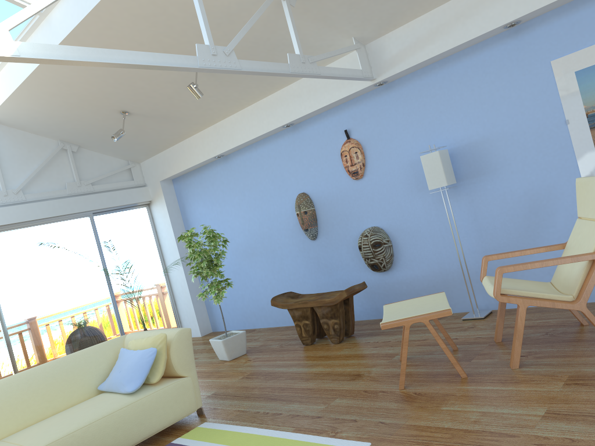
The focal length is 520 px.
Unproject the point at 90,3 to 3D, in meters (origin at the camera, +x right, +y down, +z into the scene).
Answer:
(-1.65, -1.76, 4.12)

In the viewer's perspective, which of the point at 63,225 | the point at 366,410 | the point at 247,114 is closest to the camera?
the point at 366,410

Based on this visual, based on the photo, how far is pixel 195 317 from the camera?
7052 millimetres

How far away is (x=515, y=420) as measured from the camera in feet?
8.04

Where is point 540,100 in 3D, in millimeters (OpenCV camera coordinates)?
(1858, -935, 3937)

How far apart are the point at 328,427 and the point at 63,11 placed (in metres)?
3.98

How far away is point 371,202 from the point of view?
5.10 meters

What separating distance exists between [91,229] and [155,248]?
3.17 feet

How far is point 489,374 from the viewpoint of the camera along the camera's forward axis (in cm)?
308

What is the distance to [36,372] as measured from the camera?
3646 millimetres

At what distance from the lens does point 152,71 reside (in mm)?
5008

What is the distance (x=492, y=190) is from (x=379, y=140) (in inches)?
46.1

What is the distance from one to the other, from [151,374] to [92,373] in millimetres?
578

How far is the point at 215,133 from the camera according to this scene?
6.12 m

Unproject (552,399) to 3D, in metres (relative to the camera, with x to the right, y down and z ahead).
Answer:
(1.27, 0.88, 2.56)

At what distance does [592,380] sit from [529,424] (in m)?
0.54

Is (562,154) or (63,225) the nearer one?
(562,154)

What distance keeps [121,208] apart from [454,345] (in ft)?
16.2

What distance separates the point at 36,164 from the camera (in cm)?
629

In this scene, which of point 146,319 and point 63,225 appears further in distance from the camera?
point 146,319

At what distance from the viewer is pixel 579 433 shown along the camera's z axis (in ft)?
7.18

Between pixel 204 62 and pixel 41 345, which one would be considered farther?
pixel 41 345

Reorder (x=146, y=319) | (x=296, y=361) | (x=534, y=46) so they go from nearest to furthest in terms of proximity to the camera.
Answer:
(x=534, y=46) → (x=296, y=361) → (x=146, y=319)
